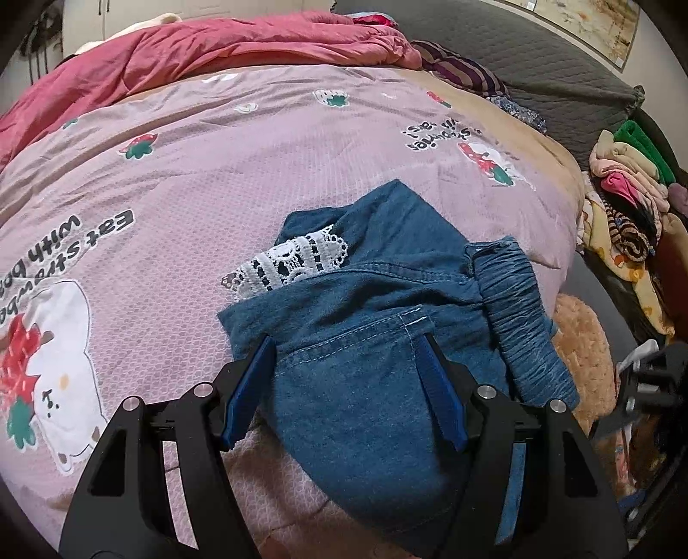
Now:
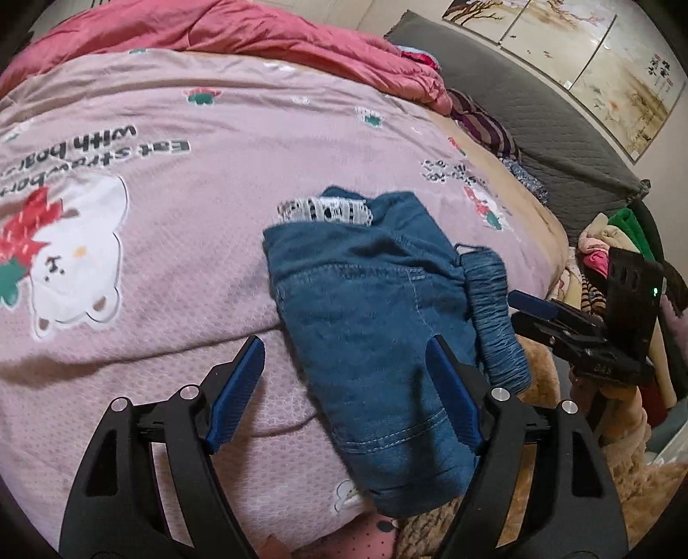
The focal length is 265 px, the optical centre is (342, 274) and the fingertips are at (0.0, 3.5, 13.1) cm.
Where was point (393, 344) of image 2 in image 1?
[392, 430]
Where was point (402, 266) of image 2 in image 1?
[393, 310]
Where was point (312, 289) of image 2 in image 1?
[281, 386]
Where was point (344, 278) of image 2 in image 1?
[315, 362]
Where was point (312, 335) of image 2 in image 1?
[294, 438]
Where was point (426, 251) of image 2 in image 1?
[427, 267]
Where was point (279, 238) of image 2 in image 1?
[231, 328]
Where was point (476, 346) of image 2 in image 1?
[508, 382]
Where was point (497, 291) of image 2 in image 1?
[527, 306]
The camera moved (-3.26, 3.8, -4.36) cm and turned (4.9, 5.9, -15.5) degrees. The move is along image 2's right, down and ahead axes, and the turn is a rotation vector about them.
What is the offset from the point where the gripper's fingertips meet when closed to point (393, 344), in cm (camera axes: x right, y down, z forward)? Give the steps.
Same point in image 1: (392, 430)
Lens distortion: too large to triangulate
Estimated depth ~ 13.1 cm
Right of the camera ~ 2.6 cm
Down from the camera ~ 3.6 cm
Offset = (right, down, depth) - fingertips = (2.6, 3.6, 13.1) - (0.0, 3.5, 13.1) = (2.6, 0.1, 0.0) cm
Between the fingers? maybe
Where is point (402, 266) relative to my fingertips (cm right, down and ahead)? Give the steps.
Same point in image 1: (393, 310)
Lens distortion: small
Corrected for the turn = (393, 310) rotated by (-4.9, -5.9, 15.5) degrees = (352, 341)
Shift in y = 341 - 266 = 75 px
Pixels from centre = 341 - 274 = 67 px
Depth = (focal length * move down - pixels from centre * move ahead) / shift = (265 * 3.8 - 67 * (-4.36)) / 75 = (1007 - (-292.12)) / 75 = 1299.12 / 75 = 17.3 cm
Right of the camera = (x - centre x) * depth / focal length = (402 - 342) * 17.3 / 265 = 3.9 cm
Down from the camera = (y - centre y) * depth / focal length = (266 - 274) * 17.3 / 265 = -0.5 cm
Offset = (right, down, depth) - fingertips = (3.9, -0.5, 17.3) - (0.0, 3.5, 13.1) = (3.9, -4.0, 4.2) cm
Between the fingers? no
